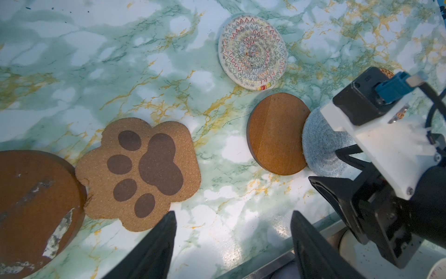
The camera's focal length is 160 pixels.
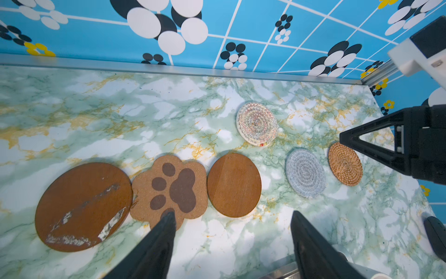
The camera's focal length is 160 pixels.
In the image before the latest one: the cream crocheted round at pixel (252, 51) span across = 4.3 in.
